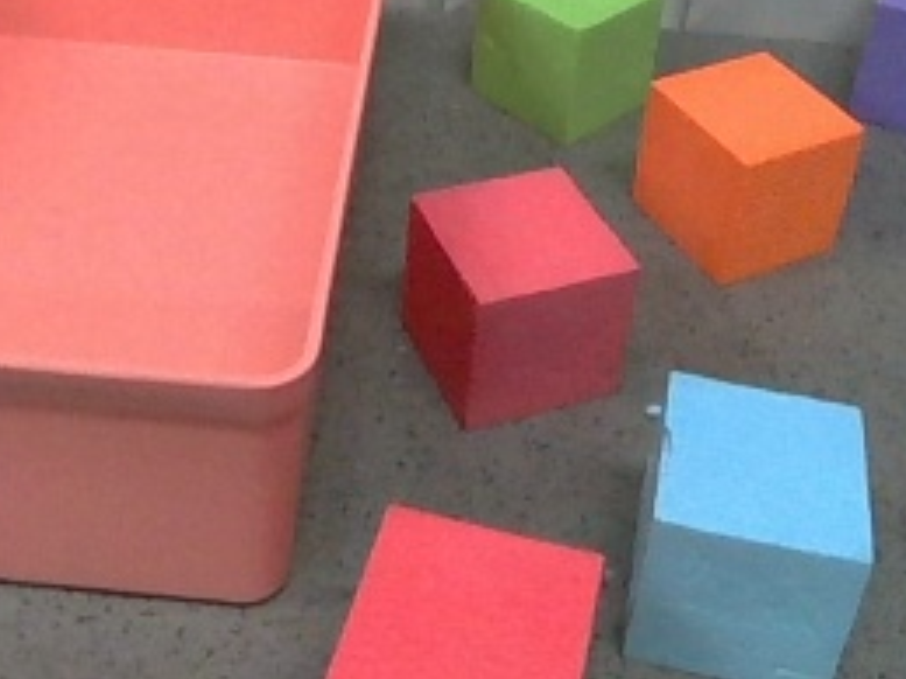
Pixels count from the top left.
**Question:** If the arms must not cross, with one working from the image's left and the other from its right, which object goes to the left arm, the green cube at (568, 19) or the orange cube at (746, 166)?
**Answer:** the green cube

**Question:** If a visual-servo error is the green cube at (568, 19)'s pixel position minus the orange cube at (746, 166)'s, does the x part of that error point left or right?
**Answer:** left

